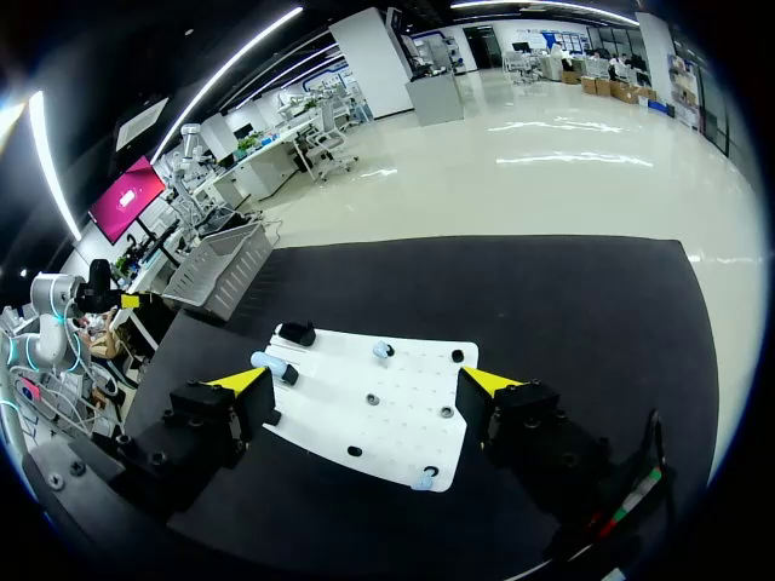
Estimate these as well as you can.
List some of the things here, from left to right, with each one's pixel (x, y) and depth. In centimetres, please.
- gray plastic basket: [213, 279], 65.3 cm
- white desk: [291, 134], 292.0 cm
- black plastic part: [300, 334], 32.7 cm
- office chair: [328, 143], 277.3 cm
- white perforated board: [380, 407], 24.7 cm

